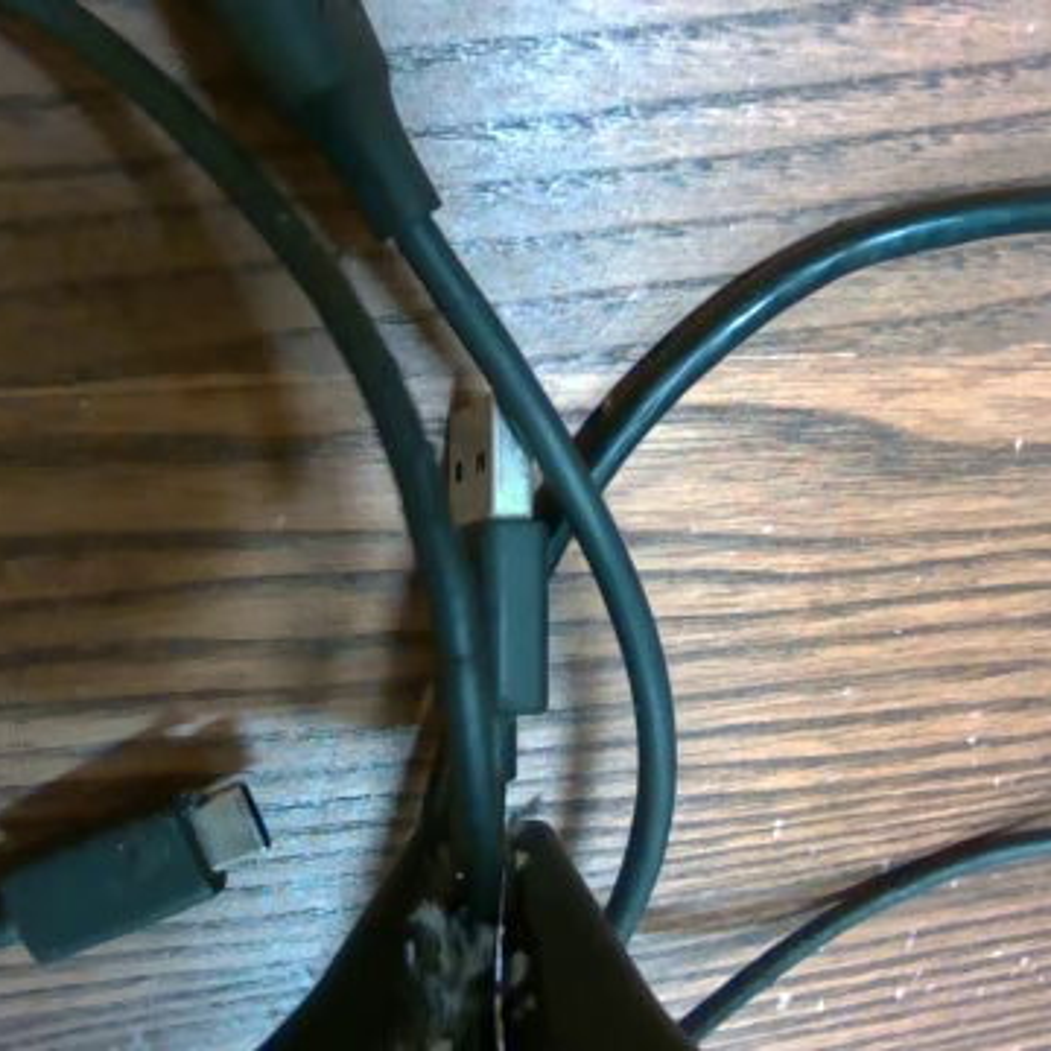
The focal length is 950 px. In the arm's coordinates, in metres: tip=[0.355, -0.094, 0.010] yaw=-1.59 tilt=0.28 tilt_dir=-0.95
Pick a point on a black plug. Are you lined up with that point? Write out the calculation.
Black plug: pixel (305, 56)
Spot straight below the gripper: (459, 779)
Gap right in the picture ≈ -0.015 m
Gap up in the picture ≈ 0.075 m
Picture right, in the arm's axes = (cos(yaw), sin(yaw)) = (cos(-1.59), sin(-1.59)) = (-0.019, -1.000)
Picture up, in the arm's axes = (-sin(yaw), cos(yaw)) = (1.000, -0.019)
Move = gap right × picture right + gap up × picture up = -0.015 × (-0.019, -1.000) + 0.075 × (1.000, -0.019) = (0.075, 0.014) m
Target = tip + move = (0.355, -0.094) + (0.075, 0.014) = (0.430, -0.080) m
Length of the move = √(0.075² + 0.014²) = 0.076 m
Lined up (within 0.02 m)? 0.076 ≥ 0.02, so no
